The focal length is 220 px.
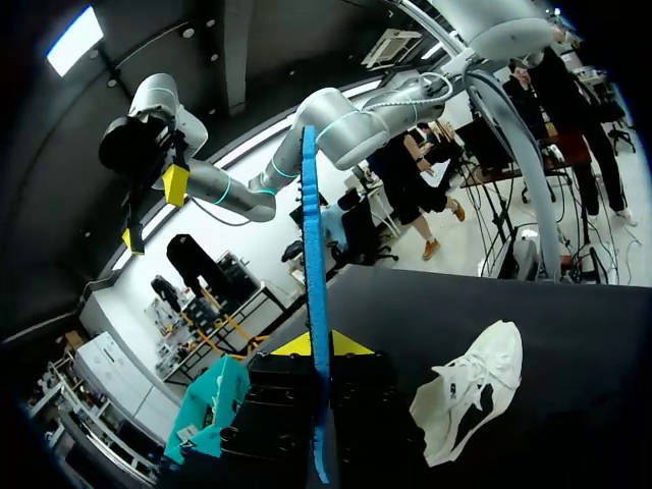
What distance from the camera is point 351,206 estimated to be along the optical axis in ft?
7.32

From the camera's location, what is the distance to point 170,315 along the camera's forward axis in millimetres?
2729

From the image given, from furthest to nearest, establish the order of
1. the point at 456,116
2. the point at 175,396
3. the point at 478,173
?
the point at 456,116
the point at 175,396
the point at 478,173

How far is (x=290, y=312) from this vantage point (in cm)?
335.1

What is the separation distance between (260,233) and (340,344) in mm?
3263

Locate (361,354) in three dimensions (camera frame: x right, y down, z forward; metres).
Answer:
(0.016, 0.045, 0.085)

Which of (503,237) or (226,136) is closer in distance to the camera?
(503,237)

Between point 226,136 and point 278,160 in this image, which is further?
point 226,136

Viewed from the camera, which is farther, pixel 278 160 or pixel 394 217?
pixel 394 217

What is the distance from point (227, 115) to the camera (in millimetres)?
2492

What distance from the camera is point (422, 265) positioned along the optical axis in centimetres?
204.5

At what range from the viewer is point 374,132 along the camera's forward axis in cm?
39.2

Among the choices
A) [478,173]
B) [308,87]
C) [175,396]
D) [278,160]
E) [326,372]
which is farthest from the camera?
[308,87]

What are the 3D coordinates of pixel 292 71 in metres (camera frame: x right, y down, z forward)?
(-0.532, -3.045, 2.720)

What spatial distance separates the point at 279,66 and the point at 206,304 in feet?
12.31

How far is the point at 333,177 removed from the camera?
355.3 cm

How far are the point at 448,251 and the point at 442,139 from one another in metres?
2.55

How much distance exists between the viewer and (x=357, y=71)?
10.420 ft

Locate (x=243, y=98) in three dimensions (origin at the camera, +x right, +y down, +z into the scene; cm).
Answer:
(-110.3, -208.9, 227.7)

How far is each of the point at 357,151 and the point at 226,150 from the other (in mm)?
2957

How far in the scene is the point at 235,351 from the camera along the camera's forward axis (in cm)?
304.5

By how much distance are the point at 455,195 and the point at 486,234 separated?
58.44 inches

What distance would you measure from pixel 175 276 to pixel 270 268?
1.59 meters
